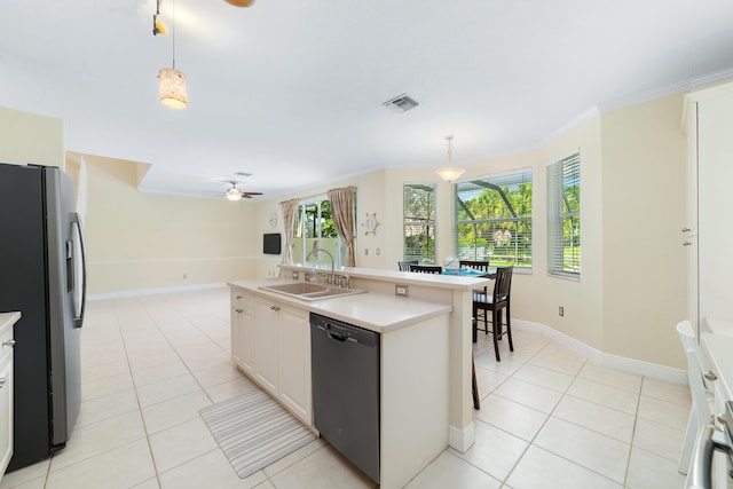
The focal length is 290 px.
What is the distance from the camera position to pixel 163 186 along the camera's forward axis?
22.3 ft

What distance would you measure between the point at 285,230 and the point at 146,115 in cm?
469

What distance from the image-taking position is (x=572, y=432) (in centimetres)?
194

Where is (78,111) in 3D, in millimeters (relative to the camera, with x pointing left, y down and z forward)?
(2970, -1370, 2988)

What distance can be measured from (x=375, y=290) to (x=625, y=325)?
2.52 metres

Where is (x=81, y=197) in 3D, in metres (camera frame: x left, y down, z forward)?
(4.82, -0.80, 4.91)

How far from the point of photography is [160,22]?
5.62ft

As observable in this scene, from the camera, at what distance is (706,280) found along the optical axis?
6.11 feet

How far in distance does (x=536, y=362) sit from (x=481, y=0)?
3162 mm

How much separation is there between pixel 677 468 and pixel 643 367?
1.43 meters

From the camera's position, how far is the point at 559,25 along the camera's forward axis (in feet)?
6.00

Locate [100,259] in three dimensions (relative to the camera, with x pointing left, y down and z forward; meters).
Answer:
(5.86, 0.33, 6.38)

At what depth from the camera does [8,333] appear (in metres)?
1.54

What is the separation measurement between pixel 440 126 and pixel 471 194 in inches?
66.3

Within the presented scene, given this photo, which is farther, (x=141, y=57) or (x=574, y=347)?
(x=574, y=347)

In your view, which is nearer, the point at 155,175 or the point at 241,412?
the point at 241,412

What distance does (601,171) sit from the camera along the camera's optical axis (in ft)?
9.61

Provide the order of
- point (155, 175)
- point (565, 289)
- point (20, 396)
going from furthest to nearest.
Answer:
point (155, 175) > point (565, 289) > point (20, 396)

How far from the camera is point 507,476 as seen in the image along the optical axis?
1587mm

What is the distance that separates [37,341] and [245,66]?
226 cm

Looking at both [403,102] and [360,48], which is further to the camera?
[403,102]

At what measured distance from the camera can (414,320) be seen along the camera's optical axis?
1.54 m

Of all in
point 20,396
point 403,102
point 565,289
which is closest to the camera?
point 20,396
